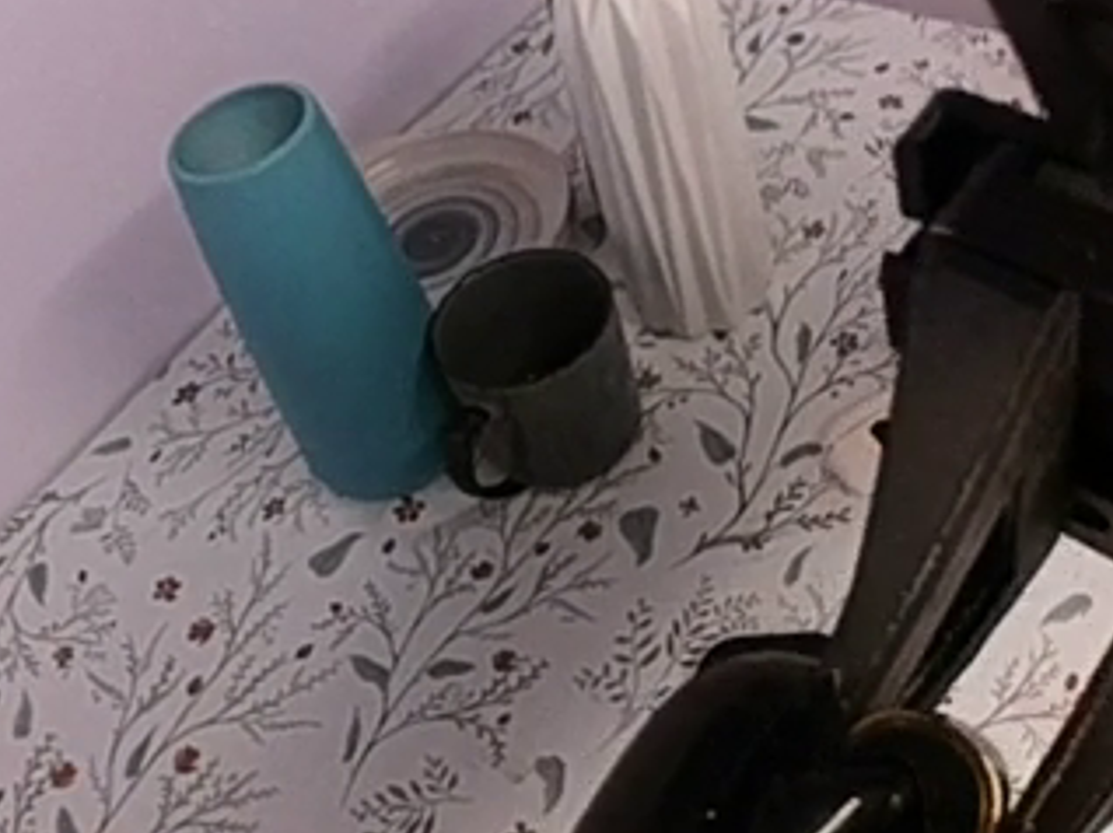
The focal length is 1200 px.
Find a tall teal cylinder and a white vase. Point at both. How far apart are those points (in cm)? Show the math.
Tall teal cylinder: at (295, 239), depth ≈ 49.6 cm
White vase: at (645, 50), depth ≈ 51.5 cm
Difference across the image ≈ 17.2 cm
Depth difference = 51.5 - 49.6 = 1.9 cm
Straight-line distance = sqrt(difference across the image^2 + depth difference^2) = sqrt(17.2^2 + 1.9^2) = 17.3 cm
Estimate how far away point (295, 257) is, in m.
0.502
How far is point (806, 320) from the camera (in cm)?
63.2
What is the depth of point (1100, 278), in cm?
14.2
